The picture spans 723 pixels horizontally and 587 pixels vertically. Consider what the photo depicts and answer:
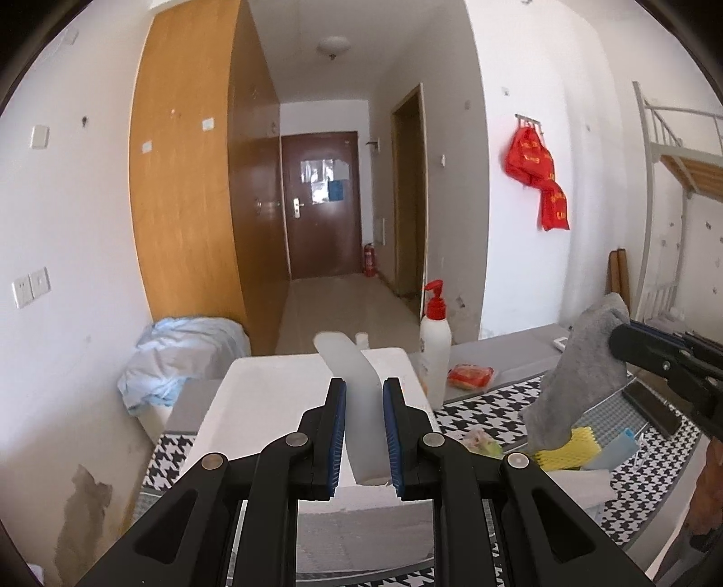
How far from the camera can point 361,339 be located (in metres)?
0.38

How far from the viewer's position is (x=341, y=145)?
324.6 cm

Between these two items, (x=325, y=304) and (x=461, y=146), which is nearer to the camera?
(x=461, y=146)

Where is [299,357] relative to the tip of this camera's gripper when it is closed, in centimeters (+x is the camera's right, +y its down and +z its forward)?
(-6.5, 0.8, 14.2)

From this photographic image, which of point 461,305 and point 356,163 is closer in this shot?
point 461,305

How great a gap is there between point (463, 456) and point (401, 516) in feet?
0.32

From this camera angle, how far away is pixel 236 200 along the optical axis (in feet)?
4.00

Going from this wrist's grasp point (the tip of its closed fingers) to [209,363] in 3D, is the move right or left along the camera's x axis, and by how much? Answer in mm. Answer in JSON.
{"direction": "left", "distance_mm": 626}

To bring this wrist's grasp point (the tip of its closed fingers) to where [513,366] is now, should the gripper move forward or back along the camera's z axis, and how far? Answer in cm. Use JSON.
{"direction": "forward", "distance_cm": 36.7}

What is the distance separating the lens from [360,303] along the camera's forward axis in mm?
2911

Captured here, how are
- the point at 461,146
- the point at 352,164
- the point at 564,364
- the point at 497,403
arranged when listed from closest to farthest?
the point at 564,364
the point at 497,403
the point at 461,146
the point at 352,164

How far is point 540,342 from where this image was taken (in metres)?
0.57

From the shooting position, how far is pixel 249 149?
1.46m

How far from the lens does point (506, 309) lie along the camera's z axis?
58.94 inches

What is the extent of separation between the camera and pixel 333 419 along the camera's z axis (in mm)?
91

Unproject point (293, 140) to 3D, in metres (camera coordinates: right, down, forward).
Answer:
(-0.937, -2.318, 3.103)

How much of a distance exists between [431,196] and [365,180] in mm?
1937

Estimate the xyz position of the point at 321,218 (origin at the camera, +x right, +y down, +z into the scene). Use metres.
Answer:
(-0.567, -1.299, 3.593)

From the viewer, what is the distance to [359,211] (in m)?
3.65

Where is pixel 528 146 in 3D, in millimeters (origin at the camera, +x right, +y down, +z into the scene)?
(844, -862, 1054)

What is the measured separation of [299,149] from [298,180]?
1.485ft

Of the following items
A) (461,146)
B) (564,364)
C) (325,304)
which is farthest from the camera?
(325,304)

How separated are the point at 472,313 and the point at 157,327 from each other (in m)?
1.80

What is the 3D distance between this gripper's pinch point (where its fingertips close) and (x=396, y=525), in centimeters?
10.0

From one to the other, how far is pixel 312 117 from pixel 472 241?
119.18 inches

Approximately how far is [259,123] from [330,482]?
94.02 inches

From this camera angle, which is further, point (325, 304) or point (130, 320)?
point (325, 304)
